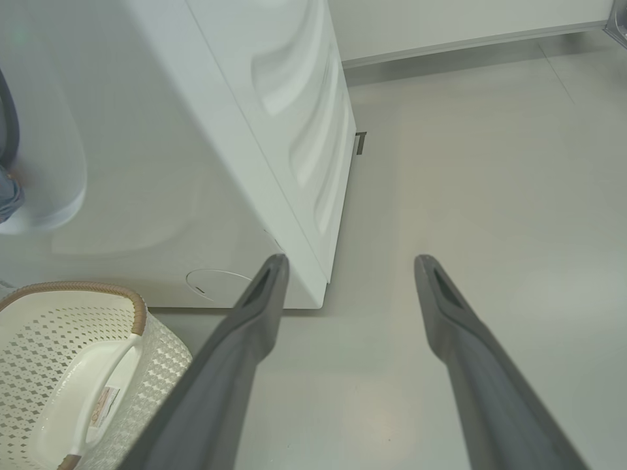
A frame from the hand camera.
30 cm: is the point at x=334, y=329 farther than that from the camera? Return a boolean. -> true
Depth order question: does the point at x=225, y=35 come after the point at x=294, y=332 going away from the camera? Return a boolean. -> false
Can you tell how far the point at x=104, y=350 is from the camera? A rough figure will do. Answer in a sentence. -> From the lens, the point at x=104, y=350 is about 53 cm away.
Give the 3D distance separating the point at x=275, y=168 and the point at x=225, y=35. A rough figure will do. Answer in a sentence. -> The vector from the point at x=275, y=168 to the point at x=225, y=35 has a length of 11 cm.
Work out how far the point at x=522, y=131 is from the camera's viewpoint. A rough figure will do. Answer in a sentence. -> The image puts the point at x=522, y=131 at a depth of 60 cm.
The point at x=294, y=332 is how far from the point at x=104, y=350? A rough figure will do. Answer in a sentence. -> The distance from the point at x=104, y=350 to the point at x=294, y=332 is 33 cm.
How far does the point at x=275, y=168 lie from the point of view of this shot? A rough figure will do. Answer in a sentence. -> The point at x=275, y=168 has a depth from the camera of 33 cm.
